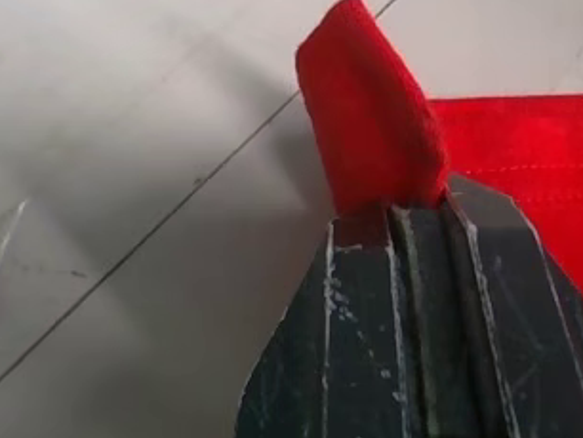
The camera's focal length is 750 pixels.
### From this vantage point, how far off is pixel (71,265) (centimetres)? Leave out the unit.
11.6

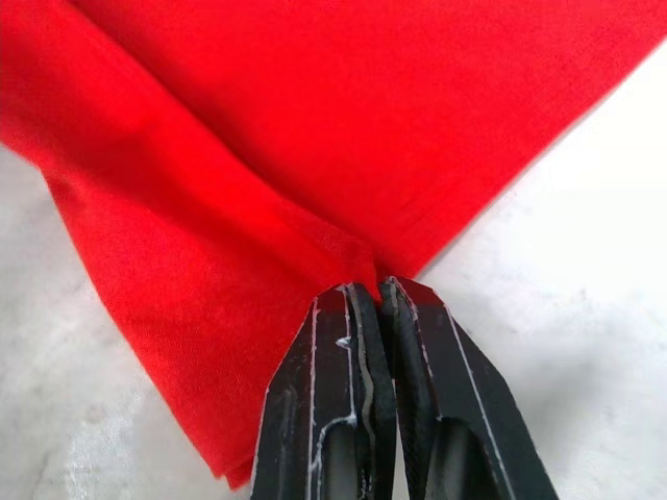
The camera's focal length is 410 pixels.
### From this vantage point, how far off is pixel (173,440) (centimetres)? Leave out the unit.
9.3

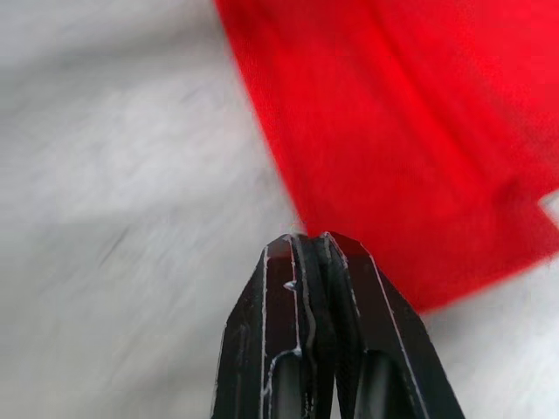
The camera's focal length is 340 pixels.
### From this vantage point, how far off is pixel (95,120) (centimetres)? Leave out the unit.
11.4

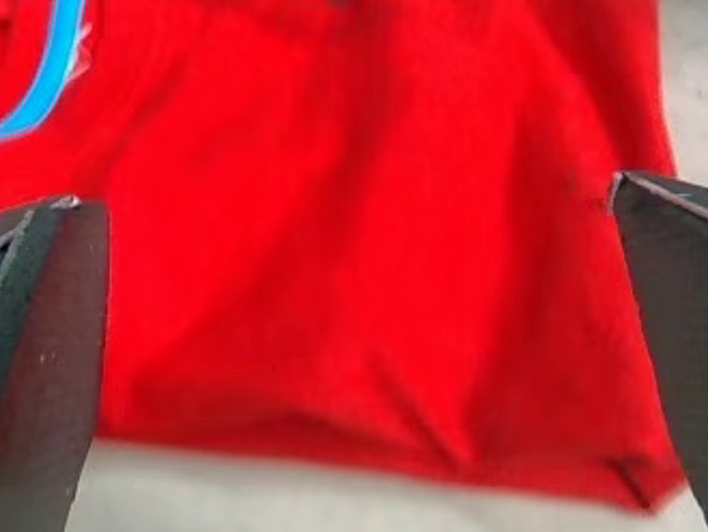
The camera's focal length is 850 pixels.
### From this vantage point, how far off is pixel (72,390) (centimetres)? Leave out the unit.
8.1

